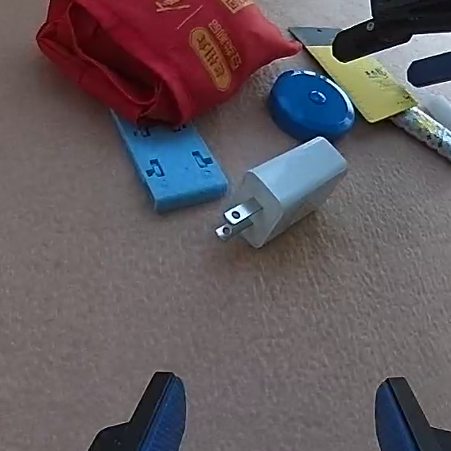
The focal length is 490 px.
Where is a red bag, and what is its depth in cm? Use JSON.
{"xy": [169, 42], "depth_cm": 20.6}
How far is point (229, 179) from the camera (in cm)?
23.3
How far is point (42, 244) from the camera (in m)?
0.182
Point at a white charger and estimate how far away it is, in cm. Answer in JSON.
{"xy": [284, 189], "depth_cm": 19.6}
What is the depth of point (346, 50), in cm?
26.0
